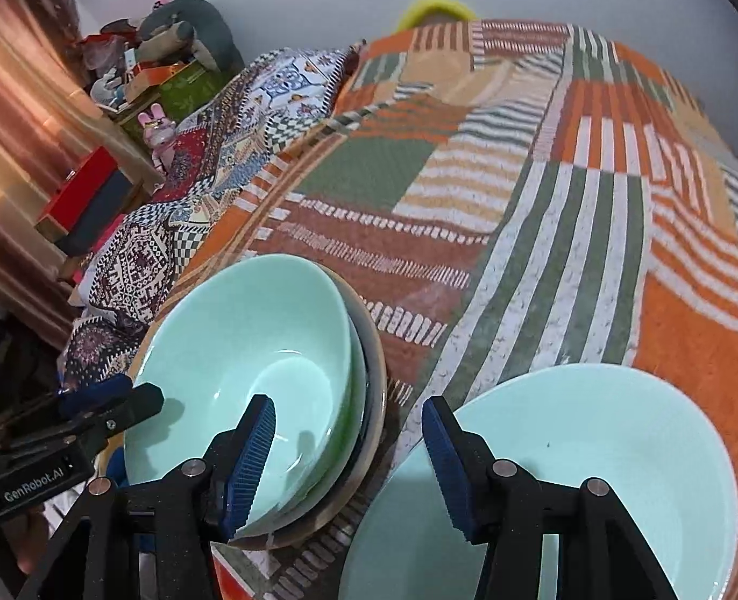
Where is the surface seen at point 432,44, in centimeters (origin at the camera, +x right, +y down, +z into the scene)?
(13.1, -49.4, 49.3)

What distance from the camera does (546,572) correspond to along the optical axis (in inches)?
3.50

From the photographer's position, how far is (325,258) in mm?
247

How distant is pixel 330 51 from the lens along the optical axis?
0.564m

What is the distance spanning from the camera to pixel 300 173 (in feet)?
1.051

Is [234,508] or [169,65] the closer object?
[234,508]

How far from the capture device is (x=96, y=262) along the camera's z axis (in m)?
0.539

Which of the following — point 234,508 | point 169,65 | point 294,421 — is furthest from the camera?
point 169,65

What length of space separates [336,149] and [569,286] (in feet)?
0.875

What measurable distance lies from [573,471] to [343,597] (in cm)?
11.1

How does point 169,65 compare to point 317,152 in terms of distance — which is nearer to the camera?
point 317,152

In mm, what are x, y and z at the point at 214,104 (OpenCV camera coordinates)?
(-373, -500, 662)

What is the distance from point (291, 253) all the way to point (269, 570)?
0.732 ft

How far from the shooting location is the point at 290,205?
29.4cm

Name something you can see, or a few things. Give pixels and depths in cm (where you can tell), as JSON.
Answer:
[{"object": "mint green plate", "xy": [643, 442]}, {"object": "striped quilt", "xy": [544, 235], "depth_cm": 19.1}, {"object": "mint green bowl", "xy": [248, 333], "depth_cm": 18.7}]

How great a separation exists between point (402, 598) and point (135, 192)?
1.084m

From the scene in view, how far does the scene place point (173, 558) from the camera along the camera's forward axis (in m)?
0.040

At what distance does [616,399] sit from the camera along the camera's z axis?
0.117 meters
